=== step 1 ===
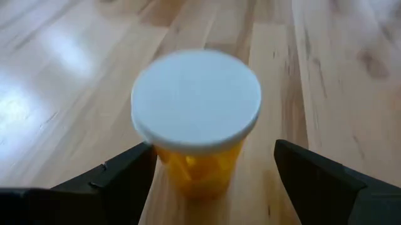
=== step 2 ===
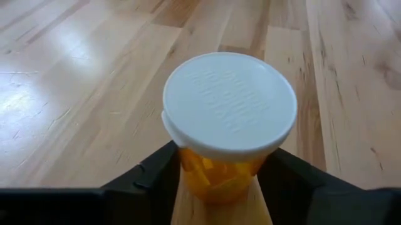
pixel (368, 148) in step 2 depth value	128 millimetres
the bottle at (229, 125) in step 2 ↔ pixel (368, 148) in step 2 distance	119 millimetres
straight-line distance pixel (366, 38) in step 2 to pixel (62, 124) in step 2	284 millimetres
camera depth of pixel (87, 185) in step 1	59 millimetres
